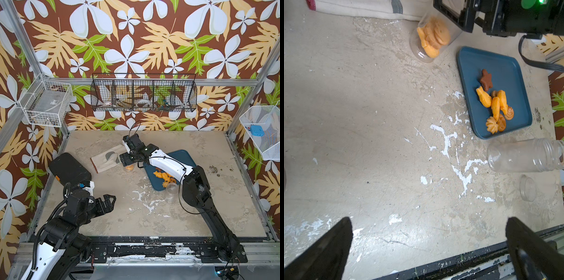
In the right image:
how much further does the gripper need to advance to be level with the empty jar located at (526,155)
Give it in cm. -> Approx. 20.1 centimetres.
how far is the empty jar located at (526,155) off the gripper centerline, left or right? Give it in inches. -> Right by 7.6 inches.
